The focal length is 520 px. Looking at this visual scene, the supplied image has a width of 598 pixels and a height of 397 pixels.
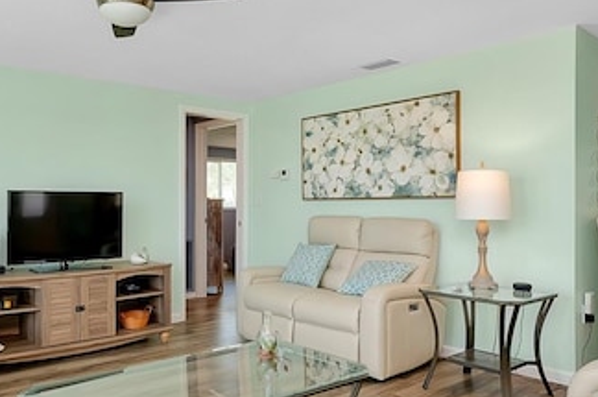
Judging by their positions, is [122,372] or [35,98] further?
[35,98]

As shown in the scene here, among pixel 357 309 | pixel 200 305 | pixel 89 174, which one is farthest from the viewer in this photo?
pixel 200 305

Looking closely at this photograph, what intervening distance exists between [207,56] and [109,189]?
157cm

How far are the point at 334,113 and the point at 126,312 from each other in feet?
8.55

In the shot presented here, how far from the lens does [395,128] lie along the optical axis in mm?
4507

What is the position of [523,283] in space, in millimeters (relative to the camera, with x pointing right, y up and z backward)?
(1399, -553, -3671)

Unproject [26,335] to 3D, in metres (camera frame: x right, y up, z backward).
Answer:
(-2.08, -1.05, -3.62)

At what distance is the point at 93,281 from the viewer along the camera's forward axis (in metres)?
3.82

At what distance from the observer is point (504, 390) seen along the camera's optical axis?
10.3ft

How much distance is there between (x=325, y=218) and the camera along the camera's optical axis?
4.76 meters

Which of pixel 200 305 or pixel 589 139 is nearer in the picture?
pixel 589 139

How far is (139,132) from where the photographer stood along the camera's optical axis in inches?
186

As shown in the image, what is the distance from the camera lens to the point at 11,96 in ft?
12.6

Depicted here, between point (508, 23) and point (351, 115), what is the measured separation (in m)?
1.57

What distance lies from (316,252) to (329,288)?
33cm

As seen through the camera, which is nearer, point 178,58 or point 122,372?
point 122,372

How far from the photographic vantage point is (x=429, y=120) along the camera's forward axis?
14.2ft

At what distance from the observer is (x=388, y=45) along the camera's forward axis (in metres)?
3.86

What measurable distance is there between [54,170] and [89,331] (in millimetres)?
1396

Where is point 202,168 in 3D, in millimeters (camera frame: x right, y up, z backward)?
(-1290, 382, -6600)

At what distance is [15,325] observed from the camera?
12.3ft

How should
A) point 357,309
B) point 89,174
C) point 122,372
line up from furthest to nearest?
1. point 89,174
2. point 357,309
3. point 122,372

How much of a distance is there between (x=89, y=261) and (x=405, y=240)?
2.58 meters
